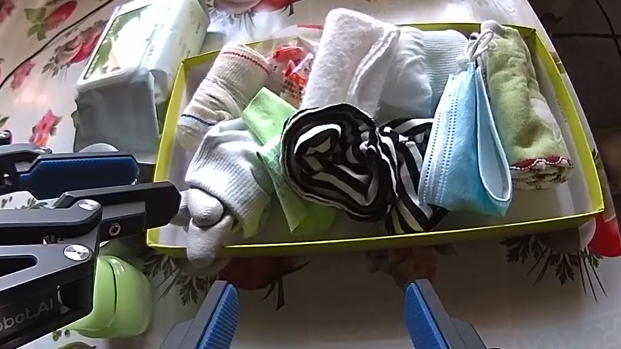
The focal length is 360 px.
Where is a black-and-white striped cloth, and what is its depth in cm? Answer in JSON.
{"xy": [343, 162], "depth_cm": 19.0}
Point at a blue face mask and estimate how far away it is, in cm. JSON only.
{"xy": [465, 170], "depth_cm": 17.8}
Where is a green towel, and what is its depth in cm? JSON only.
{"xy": [530, 133], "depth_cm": 18.7}
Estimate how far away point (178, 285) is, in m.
0.23
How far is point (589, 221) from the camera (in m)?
0.20
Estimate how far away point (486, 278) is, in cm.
20.1
